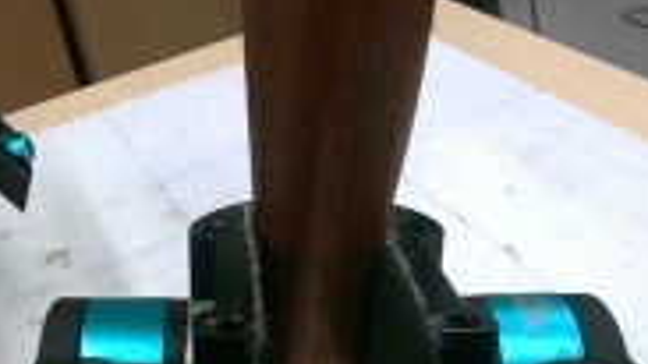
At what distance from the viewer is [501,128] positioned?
0.51 m

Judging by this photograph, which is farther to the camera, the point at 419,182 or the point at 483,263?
the point at 419,182

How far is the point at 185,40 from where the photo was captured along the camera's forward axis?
2051mm

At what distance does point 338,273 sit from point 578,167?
1.295 ft

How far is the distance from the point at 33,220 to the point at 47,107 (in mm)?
216

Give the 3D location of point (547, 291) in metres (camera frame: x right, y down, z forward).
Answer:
(0.104, 0.053, 0.376)

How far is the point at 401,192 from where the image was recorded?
460mm

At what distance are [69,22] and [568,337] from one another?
2083 millimetres

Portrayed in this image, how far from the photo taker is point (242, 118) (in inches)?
22.17

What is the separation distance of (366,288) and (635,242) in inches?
13.30

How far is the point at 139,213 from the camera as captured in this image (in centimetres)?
47.3

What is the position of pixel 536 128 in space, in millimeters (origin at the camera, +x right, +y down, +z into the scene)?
(130, -32, 502)

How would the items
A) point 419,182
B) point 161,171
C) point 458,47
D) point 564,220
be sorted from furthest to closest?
point 458,47 > point 161,171 > point 419,182 > point 564,220

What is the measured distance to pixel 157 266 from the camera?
42.4 centimetres

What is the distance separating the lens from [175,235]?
448 mm

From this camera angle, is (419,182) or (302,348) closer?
(302,348)

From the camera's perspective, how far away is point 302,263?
0.09 metres

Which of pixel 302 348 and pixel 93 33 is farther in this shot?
pixel 93 33

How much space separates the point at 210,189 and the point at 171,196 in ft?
0.08

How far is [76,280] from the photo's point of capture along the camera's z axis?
1.382ft

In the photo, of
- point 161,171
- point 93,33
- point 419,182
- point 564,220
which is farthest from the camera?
point 93,33

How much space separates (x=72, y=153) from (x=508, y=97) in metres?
0.31

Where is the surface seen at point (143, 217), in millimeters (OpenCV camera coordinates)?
(-112, 22, 467)
